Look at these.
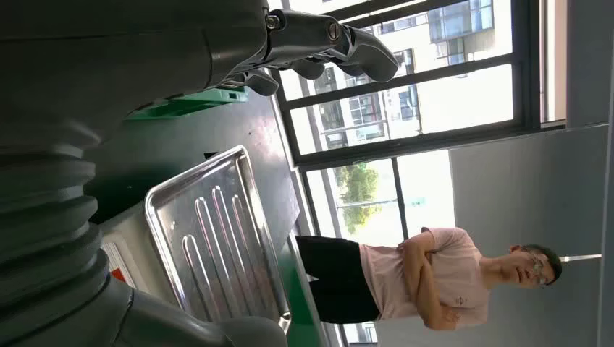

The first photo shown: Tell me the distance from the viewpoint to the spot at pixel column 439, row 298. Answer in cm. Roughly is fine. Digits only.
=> 139
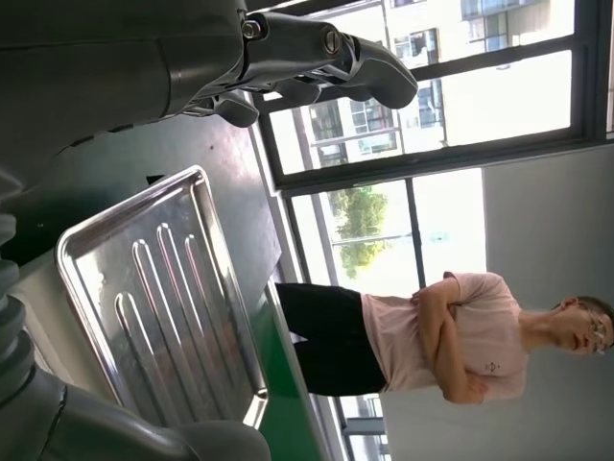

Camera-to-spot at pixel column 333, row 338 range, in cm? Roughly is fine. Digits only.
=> 160
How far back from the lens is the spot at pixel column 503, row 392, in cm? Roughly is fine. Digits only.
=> 146
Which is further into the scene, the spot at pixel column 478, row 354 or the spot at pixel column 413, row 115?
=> spot at pixel column 413, row 115
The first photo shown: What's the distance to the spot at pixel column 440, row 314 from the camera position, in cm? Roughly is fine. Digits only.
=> 138
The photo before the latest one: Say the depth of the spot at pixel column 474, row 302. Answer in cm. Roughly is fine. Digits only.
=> 137
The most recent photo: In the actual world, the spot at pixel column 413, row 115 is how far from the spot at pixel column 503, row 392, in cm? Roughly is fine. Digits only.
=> 215
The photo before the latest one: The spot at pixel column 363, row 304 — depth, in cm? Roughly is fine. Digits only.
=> 151
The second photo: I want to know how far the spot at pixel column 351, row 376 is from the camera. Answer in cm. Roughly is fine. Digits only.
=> 157
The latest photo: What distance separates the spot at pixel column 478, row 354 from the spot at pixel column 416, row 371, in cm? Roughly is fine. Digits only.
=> 23
